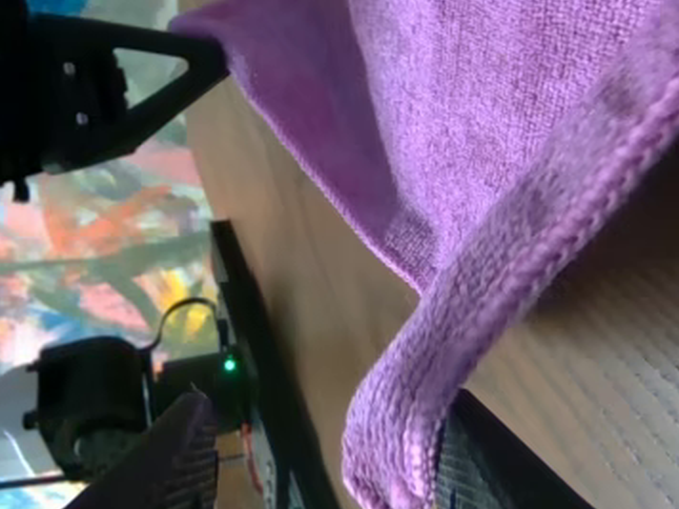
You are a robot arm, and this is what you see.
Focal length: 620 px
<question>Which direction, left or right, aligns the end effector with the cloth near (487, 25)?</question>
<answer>Right.</answer>
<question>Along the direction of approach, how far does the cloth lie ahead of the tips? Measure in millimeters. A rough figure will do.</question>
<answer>91 millimetres.</answer>
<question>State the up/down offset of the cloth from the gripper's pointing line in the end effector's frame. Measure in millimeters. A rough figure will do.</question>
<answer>Up: 49 millimetres.</answer>
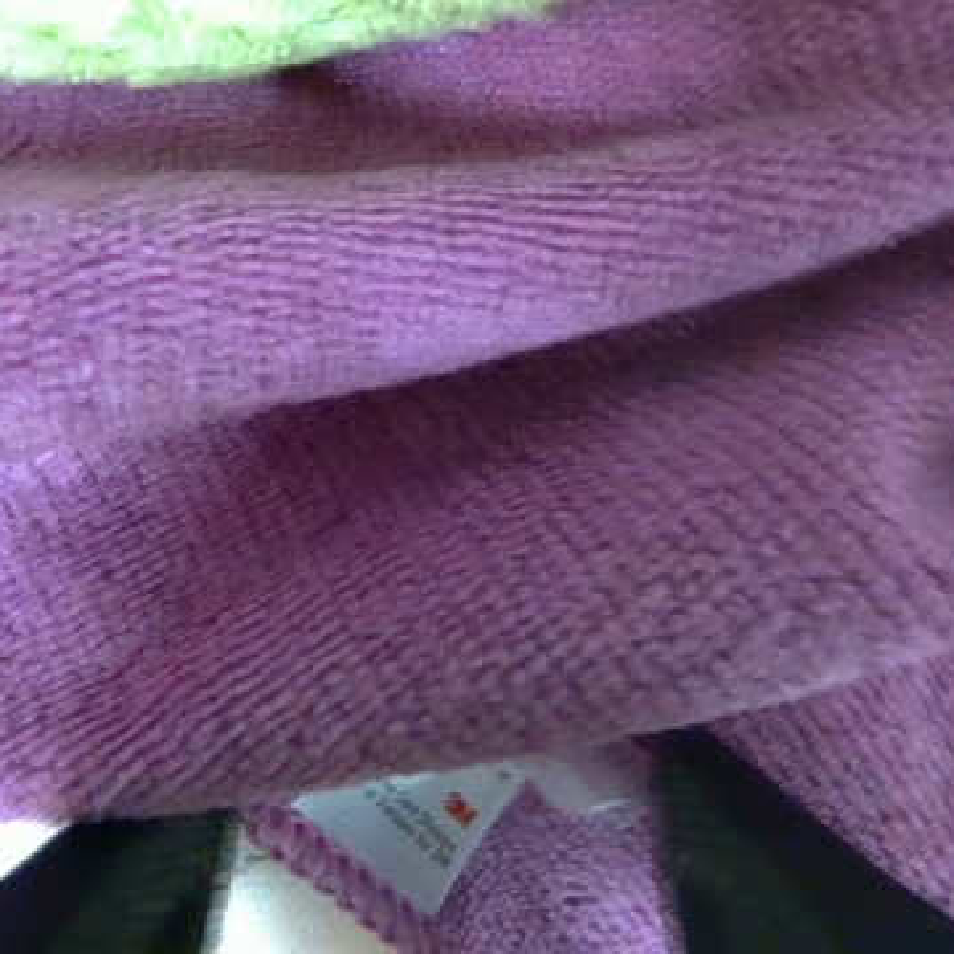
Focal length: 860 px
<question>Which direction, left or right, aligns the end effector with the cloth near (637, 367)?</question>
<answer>Right.</answer>
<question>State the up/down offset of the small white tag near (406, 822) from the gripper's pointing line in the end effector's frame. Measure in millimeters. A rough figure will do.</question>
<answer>Down: 8 millimetres.</answer>
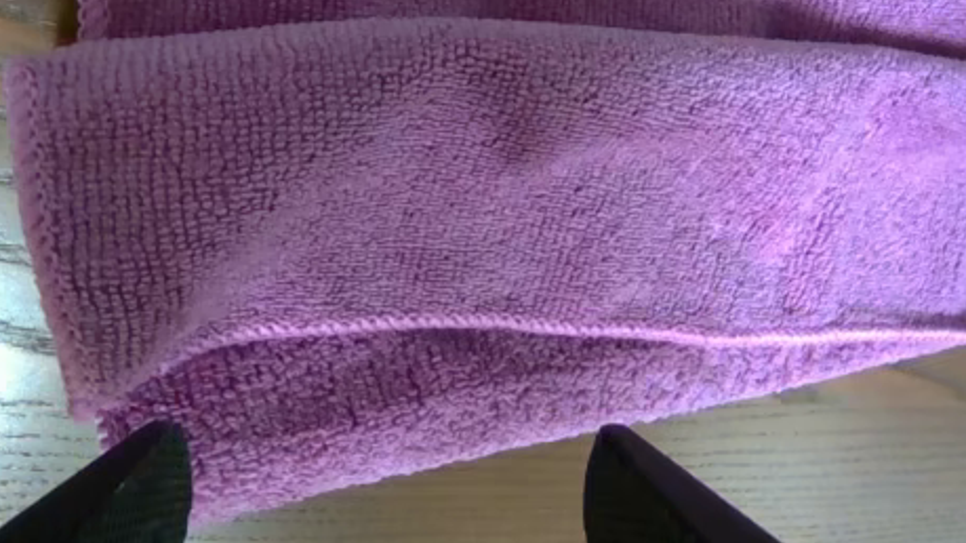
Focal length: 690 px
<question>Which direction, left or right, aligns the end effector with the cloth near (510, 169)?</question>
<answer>Right.</answer>
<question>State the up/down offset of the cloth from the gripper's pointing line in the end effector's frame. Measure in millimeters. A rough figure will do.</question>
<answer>Up: 20 millimetres.</answer>
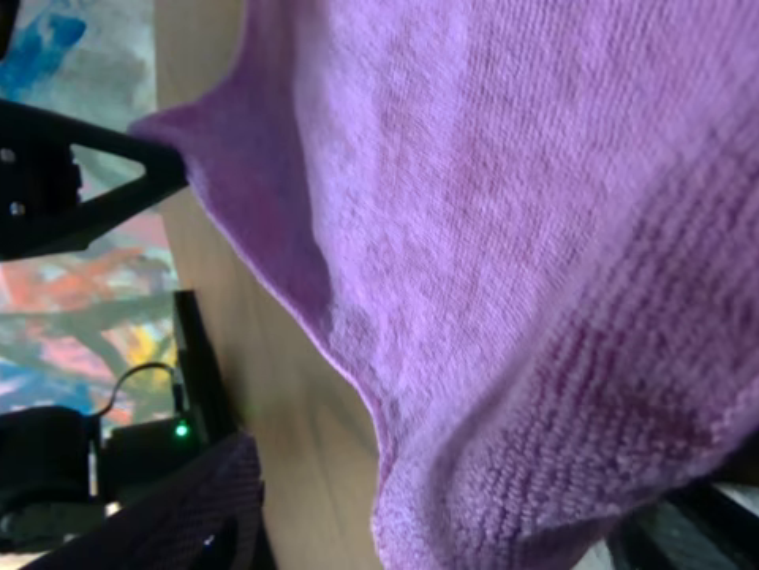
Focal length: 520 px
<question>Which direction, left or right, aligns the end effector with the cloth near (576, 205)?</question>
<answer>Right.</answer>
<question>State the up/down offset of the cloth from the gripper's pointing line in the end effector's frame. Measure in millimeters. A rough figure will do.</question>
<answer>Up: 44 millimetres.</answer>
